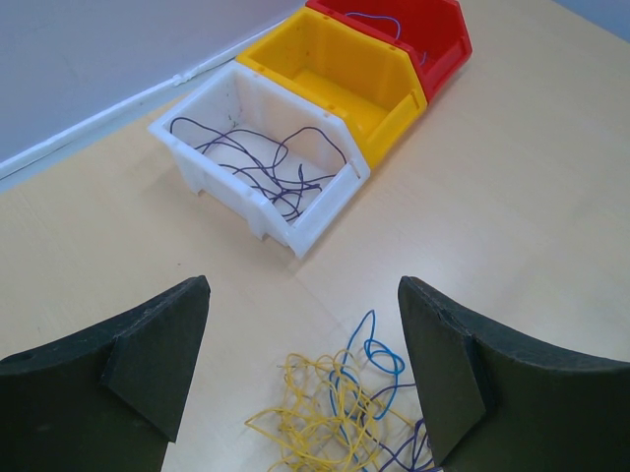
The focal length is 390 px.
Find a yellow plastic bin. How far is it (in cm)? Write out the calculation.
Pixel: (359, 78)
Opposite edges: (282, 24), (408, 126)
Span in the image = √((408 - 282)² + (126 - 24)²) = 162 px
Real span ≈ 18.2 cm
Depth = focal length · real span / span in the image = 390 · 18.2 / 162 = 43.8 cm
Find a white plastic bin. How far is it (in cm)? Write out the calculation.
Pixel: (239, 98)
Opposite edges: (186, 98), (341, 208)
Span in the image = √((341 - 186)² + (208 - 98)²) = 190 px
Real span ≈ 18.4 cm
Depth = focal length · real span / span in the image = 390 · 18.4 / 190 = 37.8 cm
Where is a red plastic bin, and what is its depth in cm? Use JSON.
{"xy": [434, 38], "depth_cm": 49.4}
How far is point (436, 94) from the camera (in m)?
0.494
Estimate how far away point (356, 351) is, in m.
0.345
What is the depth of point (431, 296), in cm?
11.7
